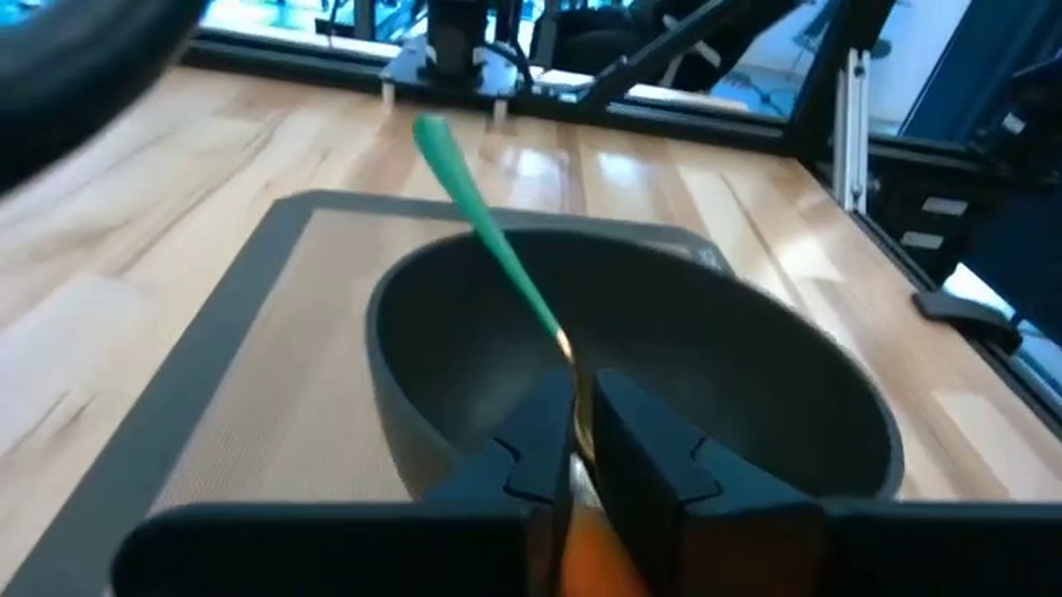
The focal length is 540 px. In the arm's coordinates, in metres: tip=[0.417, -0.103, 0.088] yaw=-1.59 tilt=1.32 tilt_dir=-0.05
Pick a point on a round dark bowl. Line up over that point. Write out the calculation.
Round dark bowl: at (666, 359)
Going straight down, the gripper lands: below the picture
Gap right in the picture ≈ 0.047 m
Gap up in the picture ≈ 0.082 m
Picture right, in the arm's axes = (cos(yaw), sin(yaw)) = (cos(-1.59), sin(-1.59)) = (-0.019, -1.000)
Picture up, in the arm's axes = (-sin(yaw), cos(yaw)) = (1.000, -0.019)
Move = gap right × picture right + gap up × picture up = 0.047 × (-0.019, -1.000) + 0.082 × (1.000, -0.019) = (0.081, -0.049) m
Goal = tip + move = (0.417, -0.103) + (0.081, -0.049) = (0.498, -0.152) m
Distance to move = √(0.081² + (-0.049)²) = 0.095 m
Lined up already (within 0.02 m)? 0.095 ≥ 0.02, so no
